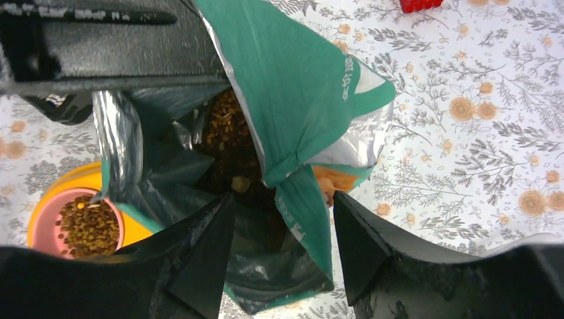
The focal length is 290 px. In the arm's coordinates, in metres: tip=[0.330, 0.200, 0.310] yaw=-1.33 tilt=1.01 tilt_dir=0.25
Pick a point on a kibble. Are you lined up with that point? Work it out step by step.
Kibble: pixel (87, 222)
Where the gripper would land if it went straight down: (283, 198)
Gap right in the picture ≈ -0.296 m
Gap up in the picture ≈ -0.033 m
Picture right, in the arm's axes = (cos(yaw), sin(yaw)) = (cos(-1.33), sin(-1.33)) = (0.238, -0.971)
Picture up, in the arm's axes = (-sin(yaw), cos(yaw)) = (0.971, 0.238)
Move = gap right × picture right + gap up × picture up = -0.296 × (0.238, -0.971) + (-0.033) × (0.971, 0.238) = (-0.102, 0.280) m
New position = tip + move = (0.330, 0.200) + (-0.102, 0.280) = (0.228, 0.480) m
Length of the move = √((-0.102)² + 0.280²) = 0.298 m
Lined up (within 0.02 m)? 0.298 ≥ 0.02, so no
